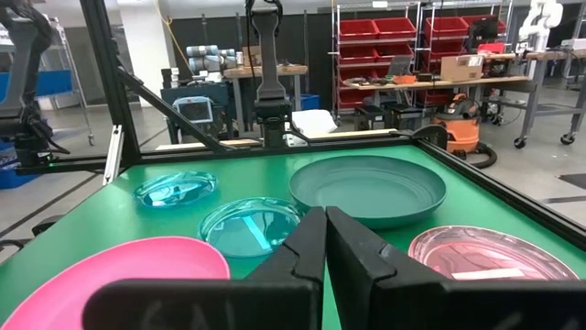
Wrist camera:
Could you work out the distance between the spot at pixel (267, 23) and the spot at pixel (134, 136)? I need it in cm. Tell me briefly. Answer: Estimated: 43.0 centimeters.
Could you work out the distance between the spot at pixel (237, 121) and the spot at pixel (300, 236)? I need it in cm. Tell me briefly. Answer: Estimated: 290.2 centimeters.
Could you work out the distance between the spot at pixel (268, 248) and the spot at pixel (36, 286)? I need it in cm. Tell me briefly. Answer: Estimated: 27.3 centimeters.
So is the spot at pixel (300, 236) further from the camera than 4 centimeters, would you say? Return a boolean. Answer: true
